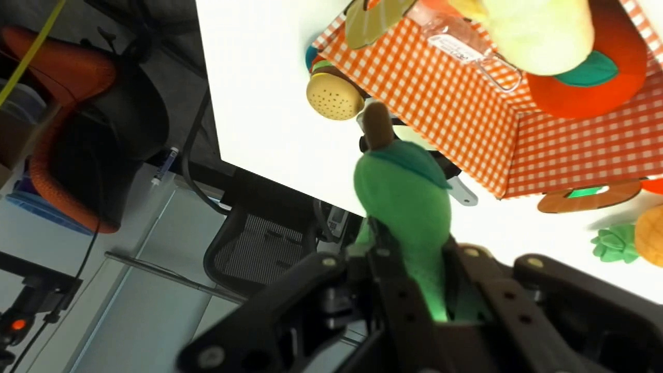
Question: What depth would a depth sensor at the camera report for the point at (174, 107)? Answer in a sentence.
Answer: The depth of the point at (174, 107) is 2.31 m.

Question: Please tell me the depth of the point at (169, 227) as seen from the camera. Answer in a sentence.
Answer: The image puts the point at (169, 227) at a depth of 2.86 m.

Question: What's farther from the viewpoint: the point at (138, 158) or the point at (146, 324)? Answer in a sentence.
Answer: Of the point at (138, 158) and the point at (146, 324), the one farther from the camera is the point at (146, 324).

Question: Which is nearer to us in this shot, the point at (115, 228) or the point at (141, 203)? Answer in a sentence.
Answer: Depth-wise, of the point at (115, 228) and the point at (141, 203), the nearer is the point at (115, 228).

